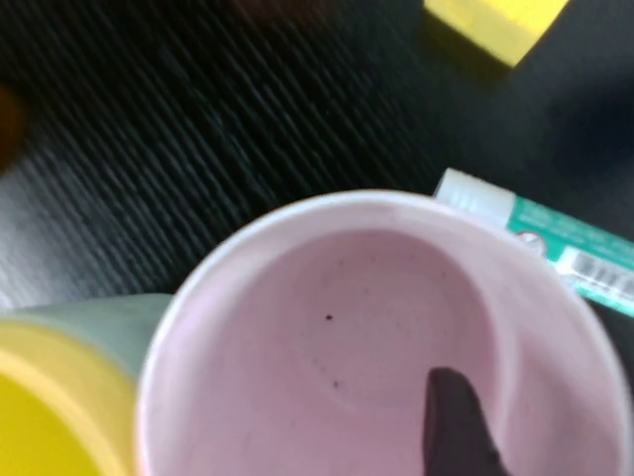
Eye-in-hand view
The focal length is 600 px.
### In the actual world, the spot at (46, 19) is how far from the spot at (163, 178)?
It's about 65 mm.

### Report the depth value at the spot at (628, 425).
101 mm or so.

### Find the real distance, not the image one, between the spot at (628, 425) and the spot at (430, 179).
It's about 100 mm.

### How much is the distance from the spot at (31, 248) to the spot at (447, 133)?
Estimated: 142 mm.

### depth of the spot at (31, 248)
It's about 204 mm away.

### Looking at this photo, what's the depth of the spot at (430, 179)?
Approximately 186 mm.

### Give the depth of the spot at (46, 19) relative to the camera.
I'd say 198 mm.

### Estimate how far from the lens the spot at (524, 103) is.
181 mm.

